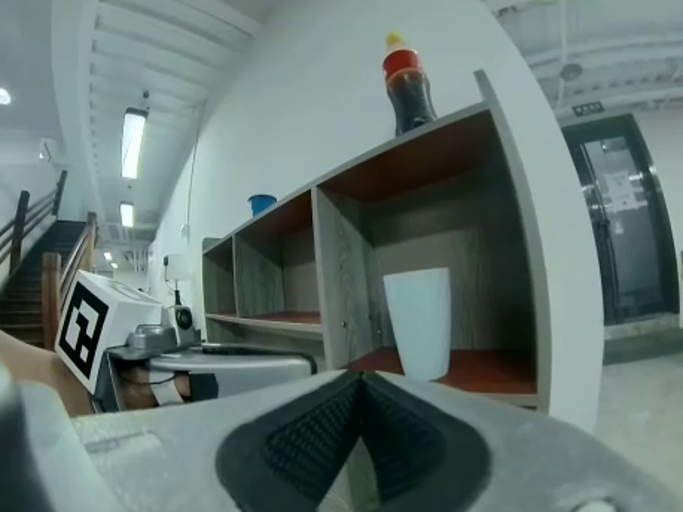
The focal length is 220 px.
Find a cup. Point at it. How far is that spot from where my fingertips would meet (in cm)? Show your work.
Where the fingertips would meet: at (349, 362), depth ≈ 10.7 cm
Cup: at (417, 295), depth ≈ 22.8 cm
Forward = object depth - fingertip depth = 22.8 - 10.7 = 12.1 cm
Right of the fingertips ≈ 6.3 cm
Down from the fingertips ≈ -1.4 cm
Straight-line distance = sqrt(forward^2 + right^2 + down^2) = sqrt(12.1^2 + 6.3^2 + (-1.4)^2) = 13.7 cm
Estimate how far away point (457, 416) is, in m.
0.06
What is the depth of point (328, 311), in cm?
30.2
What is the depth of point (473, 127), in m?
0.20
